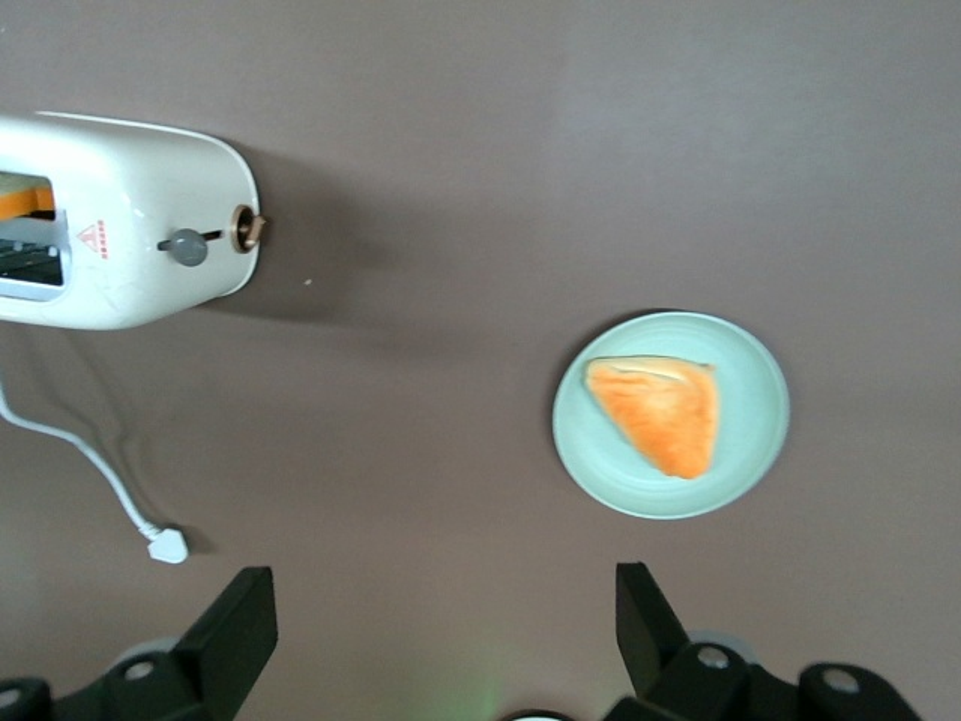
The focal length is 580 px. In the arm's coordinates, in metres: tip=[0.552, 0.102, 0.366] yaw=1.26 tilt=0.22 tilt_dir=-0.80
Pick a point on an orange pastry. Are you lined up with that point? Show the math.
Orange pastry: pixel (661, 413)
Spot straight below the gripper: (522, 286)
Error right in the image ≈ 0.118 m
Error up in the image ≈ -0.099 m
Image right, in the arm's axes = (cos(yaw), sin(yaw)) = (cos(1.26), sin(1.26)) = (0.306, 0.952)
Image up, in the arm's axes = (-sin(yaw), cos(yaw)) = (-0.952, 0.306)
Move = error right × image right + error up × image up = 0.118 × (0.306, 0.952) + (-0.099) × (-0.952, 0.306) = (0.130, 0.082) m
Goal = tip + move = (0.552, 0.102) + (0.130, 0.082) = (0.682, 0.184) m
Distance to move = √(0.130² + 0.082²) = 0.154 m
Lined up (within 0.02 m)? 0.154 ≥ 0.02, so no
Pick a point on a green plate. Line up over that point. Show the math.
Green plate: pixel (751, 436)
Spot straight below the gripper: (522, 286)
Error right in the image ≈ 0.206 m
Error up in the image ≈ -0.135 m
Image right, in the arm's axes = (cos(yaw), sin(yaw)) = (cos(1.26), sin(1.26)) = (0.306, 0.952)
Image up, in the arm's axes = (-sin(yaw), cos(yaw)) = (-0.952, 0.306)
Move = error right × image right + error up × image up = 0.206 × (0.306, 0.952) + (-0.135) × (-0.952, 0.306) = (0.192, 0.155) m
Goal = tip + move = (0.552, 0.102) + (0.192, 0.155) = (0.744, 0.257) m
Distance to move = √(0.192² + 0.155²) = 0.247 m
Lined up before the move (within 0.02 m)? 0.247 ≥ 0.02, so no
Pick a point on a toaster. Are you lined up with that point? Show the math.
Toaster: pixel (128, 226)
Spot straight below the gripper: (522, 286)
Error right in the image ≈ -0.235 m
Error up in the image ≈ 0.071 m
Image right, in the arm's axes = (cos(yaw), sin(yaw)) = (cos(1.26), sin(1.26)) = (0.306, 0.952)
Image up, in the arm's axes = (-sin(yaw), cos(yaw)) = (-0.952, 0.306)
Move = error right × image right + error up × image up = -0.235 × (0.306, 0.952) + 0.071 × (-0.952, 0.306) = (-0.140, -0.202) m
Goal = tip + move = (0.552, 0.102) + (-0.140, -0.202) = (0.412, -0.100) m
Distance to move = √((-0.140)² + (-0.202)²) = 0.246 m
Lined up (within 0.02 m)? 0.246 ≥ 0.02, so no
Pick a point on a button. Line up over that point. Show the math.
Button: pixel (186, 248)
Spot straight below the gripper: (522, 286)
Error right in the image ≈ -0.209 m
Error up in the image ≈ 0.054 m
Image right, in the arm's axes = (cos(yaw), sin(yaw)) = (cos(1.26), sin(1.26)) = (0.306, 0.952)
Image up, in the arm's axes = (-sin(yaw), cos(yaw)) = (-0.952, 0.306)
Move = error right × image right + error up × image up = -0.209 × (0.306, 0.952) + 0.054 × (-0.952, 0.306) = (-0.115, -0.182) m
Goal = tip + move = (0.552, 0.102) + (-0.115, -0.182) = (0.437, -0.080) m
Distance to move = √((-0.115)² + (-0.182)²) = 0.215 m
Lined up before the move (within 0.02 m)? 0.215 ≥ 0.02, so no
